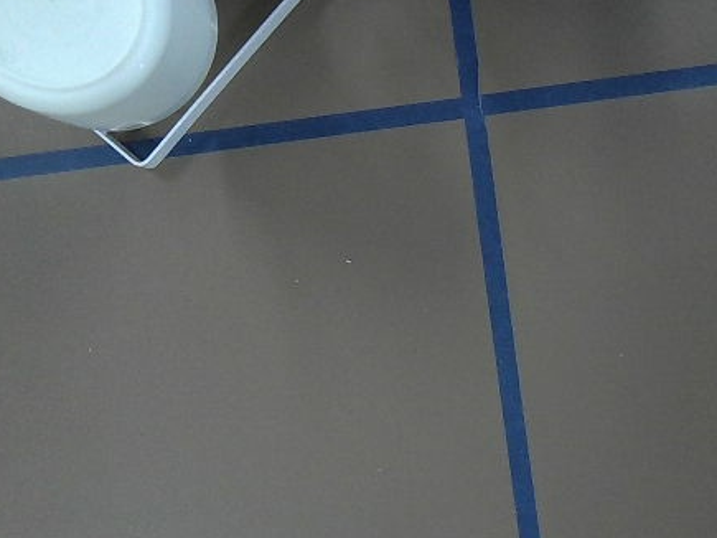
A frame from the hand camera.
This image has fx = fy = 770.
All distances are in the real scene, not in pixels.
Question: Tell me how far it is between point <645, 304> and point <635, 510>.
Answer: 99 millimetres

Question: Point <645, 304> is less than 590 millimetres from camera, true? True or false?
Answer: true

Question: What's the distance to point <556, 241> from the camera position?
Answer: 355 millimetres

Question: Estimate depth: point <526, 482>.
Answer: 361 millimetres

Question: depth of point <427, 517>
Answer: 363 millimetres

Question: Tell me how far it is between point <556, 241> and point <342, 302>.
Answer: 104 millimetres

Question: Based on this photo, what's the distance between point <427, 517> and point <261, 492>?
Answer: 80 millimetres

